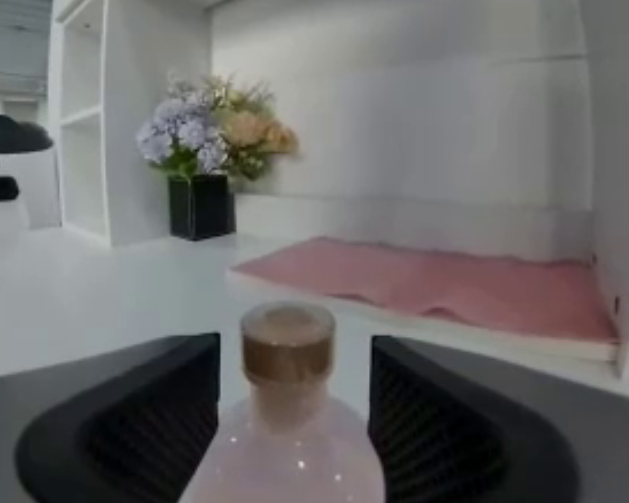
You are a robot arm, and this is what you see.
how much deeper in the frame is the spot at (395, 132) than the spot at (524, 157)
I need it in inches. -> 3.4 inches
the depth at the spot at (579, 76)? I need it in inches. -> 13.1 inches
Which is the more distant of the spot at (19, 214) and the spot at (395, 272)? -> The spot at (19, 214)
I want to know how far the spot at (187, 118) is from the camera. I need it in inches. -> 18.9 inches
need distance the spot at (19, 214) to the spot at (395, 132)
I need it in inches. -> 44.5 inches
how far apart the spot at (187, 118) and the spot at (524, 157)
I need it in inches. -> 19.0 inches
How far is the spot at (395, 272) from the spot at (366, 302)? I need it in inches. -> 3.2 inches
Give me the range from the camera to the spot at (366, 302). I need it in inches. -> 12.9 inches
